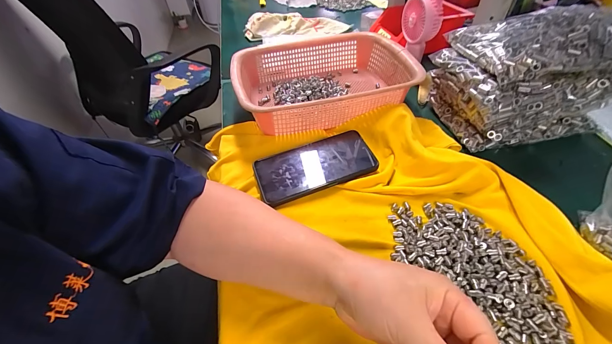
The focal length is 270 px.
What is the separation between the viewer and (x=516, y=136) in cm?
39.1

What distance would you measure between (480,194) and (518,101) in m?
0.121

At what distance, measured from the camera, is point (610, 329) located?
22.8 cm

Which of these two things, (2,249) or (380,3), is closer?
(2,249)

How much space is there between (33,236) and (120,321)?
3.68 inches

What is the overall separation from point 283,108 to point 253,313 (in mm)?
249

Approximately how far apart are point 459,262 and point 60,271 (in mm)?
334

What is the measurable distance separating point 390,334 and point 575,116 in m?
0.450

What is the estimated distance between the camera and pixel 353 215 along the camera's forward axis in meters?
0.332

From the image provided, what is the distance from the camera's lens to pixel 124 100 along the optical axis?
1033 mm

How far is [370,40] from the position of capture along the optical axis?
0.525 meters

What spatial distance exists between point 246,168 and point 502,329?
0.334 m

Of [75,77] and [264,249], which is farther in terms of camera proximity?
[75,77]

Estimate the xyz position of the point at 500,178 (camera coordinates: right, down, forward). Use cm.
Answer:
(24.8, 0.9, 34.1)

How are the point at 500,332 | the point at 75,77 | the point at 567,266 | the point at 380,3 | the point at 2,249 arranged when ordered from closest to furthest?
the point at 2,249
the point at 500,332
the point at 567,266
the point at 380,3
the point at 75,77

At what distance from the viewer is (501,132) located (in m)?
0.368

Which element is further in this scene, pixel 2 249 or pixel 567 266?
pixel 567 266

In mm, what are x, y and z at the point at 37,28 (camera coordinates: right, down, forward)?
(-952, -510, 948)

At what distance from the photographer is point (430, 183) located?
347 mm

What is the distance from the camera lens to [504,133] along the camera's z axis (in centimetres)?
37.0

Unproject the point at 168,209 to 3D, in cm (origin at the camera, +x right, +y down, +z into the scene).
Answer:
(-12.6, 3.4, 24.6)

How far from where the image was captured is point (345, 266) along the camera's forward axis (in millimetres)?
201

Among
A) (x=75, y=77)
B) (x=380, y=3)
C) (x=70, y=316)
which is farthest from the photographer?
(x=75, y=77)
